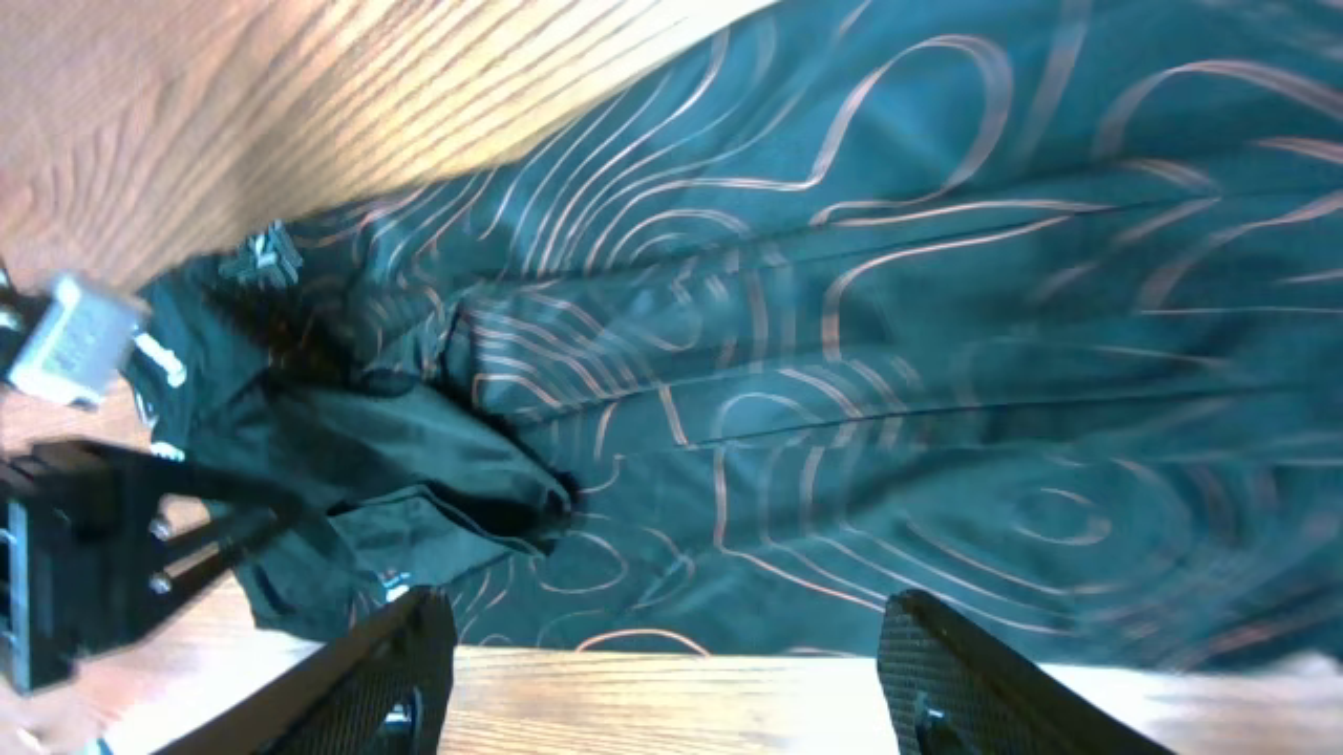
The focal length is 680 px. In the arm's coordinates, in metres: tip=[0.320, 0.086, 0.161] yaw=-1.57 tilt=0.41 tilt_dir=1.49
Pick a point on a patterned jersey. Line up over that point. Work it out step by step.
Patterned jersey: pixel (945, 315)
Going straight down, the gripper lands at: (855, 314)
Error right in the image ≈ 0.028 m
Error up in the image ≈ 0.003 m
Image right, in the arm's axes = (cos(yaw), sin(yaw)) = (cos(-1.57), sin(-1.57)) = (0.001, -1.000)
Image up, in the arm's axes = (-sin(yaw), cos(yaw)) = (1.000, 0.001)
Move = error right × image right + error up × image up = 0.028 × (0.001, -1.000) + 0.003 × (1.000, 0.001) = (0.003, -0.028) m
Target = tip + move = (0.320, 0.086) + (0.003, -0.028) = (0.323, 0.058) m
Length of the move = √(0.003² + (-0.028)²) = 0.028 m
Lined up to begin with (within 0.02 m)? 0.028 ≥ 0.02, so no
